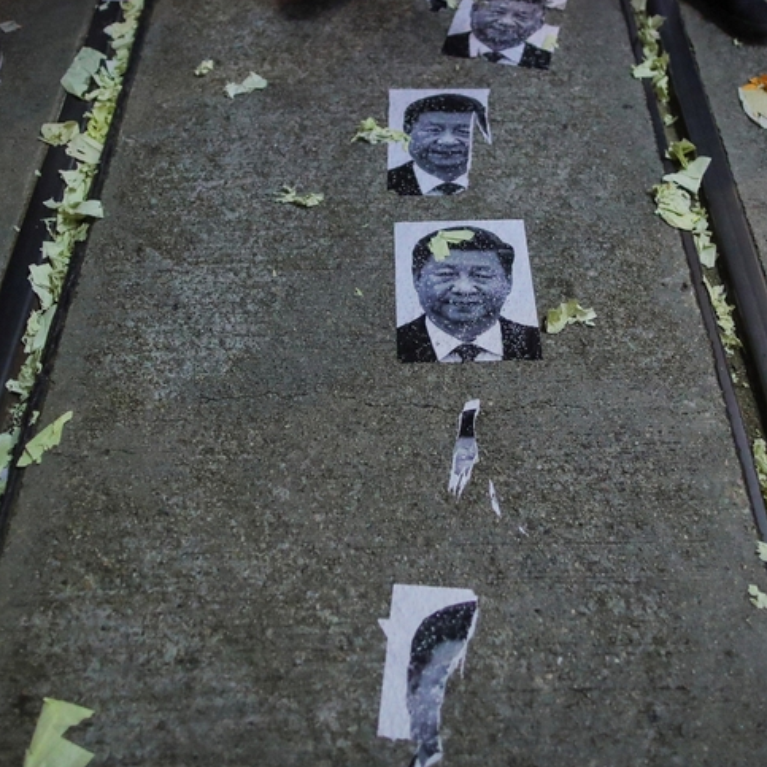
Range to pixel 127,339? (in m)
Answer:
~1.583 m
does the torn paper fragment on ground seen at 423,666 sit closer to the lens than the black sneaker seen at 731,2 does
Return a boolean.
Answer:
true
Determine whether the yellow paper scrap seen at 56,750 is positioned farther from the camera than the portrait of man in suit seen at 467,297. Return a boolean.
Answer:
false
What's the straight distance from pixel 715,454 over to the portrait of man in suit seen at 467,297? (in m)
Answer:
~0.426 m
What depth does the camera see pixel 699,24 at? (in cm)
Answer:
~207.9 cm
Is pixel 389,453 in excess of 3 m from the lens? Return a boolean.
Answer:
false
